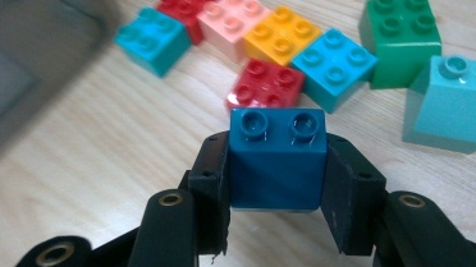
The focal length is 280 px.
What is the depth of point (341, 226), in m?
0.078
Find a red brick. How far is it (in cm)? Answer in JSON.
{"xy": [266, 83], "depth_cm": 14.2}
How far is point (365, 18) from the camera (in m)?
0.157
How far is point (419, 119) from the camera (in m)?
0.126
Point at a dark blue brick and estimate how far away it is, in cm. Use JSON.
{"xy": [277, 160], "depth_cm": 8.6}
